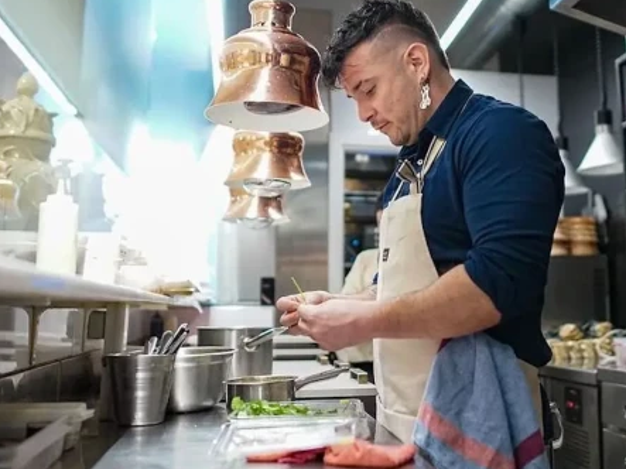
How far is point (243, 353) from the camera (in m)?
2.088
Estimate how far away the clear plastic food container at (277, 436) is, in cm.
116.0
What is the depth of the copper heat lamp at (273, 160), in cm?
231.1
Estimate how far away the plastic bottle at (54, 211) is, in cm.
137.5
